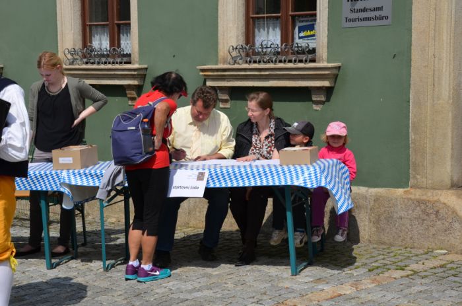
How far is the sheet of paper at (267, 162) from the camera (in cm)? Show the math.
Edges: (251, 162), (279, 162)
Physical span ≈ 23.1 cm
Apparent span = 279 − 251 = 28 px
Focal length ≈ 800 px
Distance = focal length × physical span ÷ apparent span = 800 × 23.1 ÷ 28 = 660.0 cm
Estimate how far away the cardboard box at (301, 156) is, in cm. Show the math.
Edges: (279, 156), (318, 155)
Physical span ≈ 30.1 cm
Apparent span = √((318 − 279)² + (156 − 155)²) = 39 px
Distance = focal length × physical span ÷ apparent span = 800 × 30.1 ÷ 39 = 617.4 cm
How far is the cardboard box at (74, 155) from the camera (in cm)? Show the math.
Edges: (52, 159), (97, 156)
Physical span ≈ 37.9 cm
Apparent span = √((97 − 52)² + (159 − 156)²) = 45 px
Distance = focal length × physical span ÷ apparent span = 800 × 37.9 ÷ 45 = 673.8 cm
